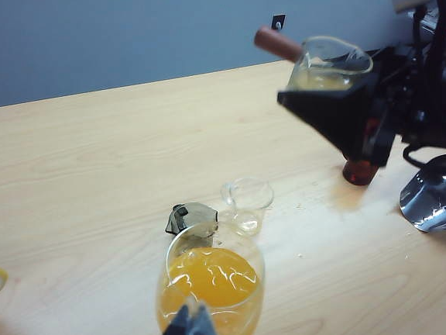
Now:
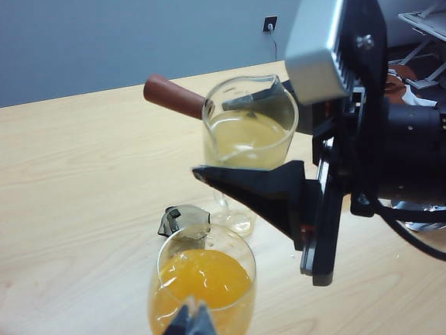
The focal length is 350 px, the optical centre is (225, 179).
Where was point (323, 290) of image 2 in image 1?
[330, 290]
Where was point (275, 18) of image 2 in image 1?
[283, 17]
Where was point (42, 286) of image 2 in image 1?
[51, 282]
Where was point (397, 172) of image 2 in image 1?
moved
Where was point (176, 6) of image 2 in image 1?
[185, 4]
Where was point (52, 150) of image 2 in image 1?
[61, 147]
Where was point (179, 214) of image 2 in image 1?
[186, 212]
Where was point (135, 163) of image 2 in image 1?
[143, 161]
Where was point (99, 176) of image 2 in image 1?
[107, 173]
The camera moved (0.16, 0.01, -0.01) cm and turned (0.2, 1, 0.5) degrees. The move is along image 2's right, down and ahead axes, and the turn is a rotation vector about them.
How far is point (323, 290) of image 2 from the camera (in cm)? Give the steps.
Same point in image 1: (330, 290)
Lens distortion: small
Without the rotation = (330, 290) rotated by (-0.2, -1, -0.5) degrees = (324, 290)
Parallax in x = 324 - 323 = 1 px, too small to triangulate
Depth by eye ≈ 44.7 cm
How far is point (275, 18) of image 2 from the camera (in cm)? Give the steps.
Same point in image 1: (283, 17)
Lens distortion: small
Without the rotation = (283, 17) rotated by (-0.2, -1, -0.5) degrees = (275, 18)
Parallax in x = 275 - 275 = 0 px, too small to triangulate
Depth by eye ≈ 229.0 cm
